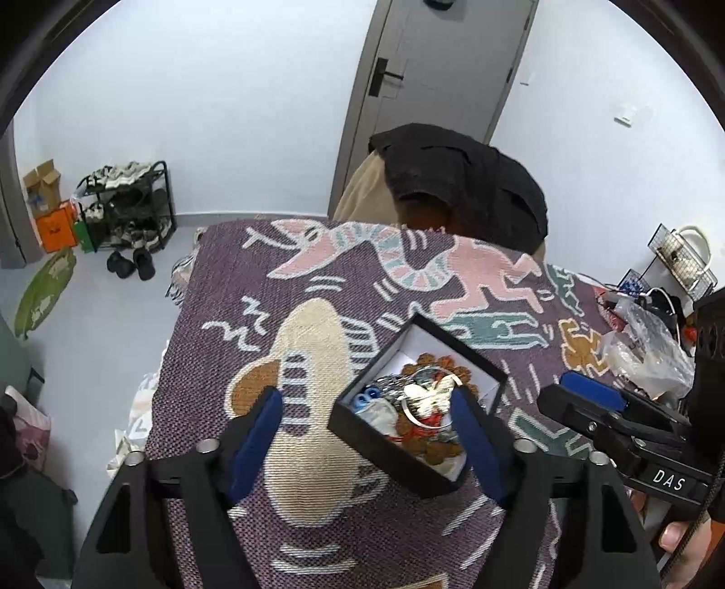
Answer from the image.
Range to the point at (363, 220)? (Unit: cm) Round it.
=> 56 cm.
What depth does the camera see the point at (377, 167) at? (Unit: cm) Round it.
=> 53 cm.
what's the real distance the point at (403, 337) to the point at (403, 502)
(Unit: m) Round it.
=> 0.15 m.
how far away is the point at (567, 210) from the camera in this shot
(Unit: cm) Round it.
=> 92 cm.
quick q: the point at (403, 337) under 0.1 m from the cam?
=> No.
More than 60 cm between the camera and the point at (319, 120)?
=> Yes.
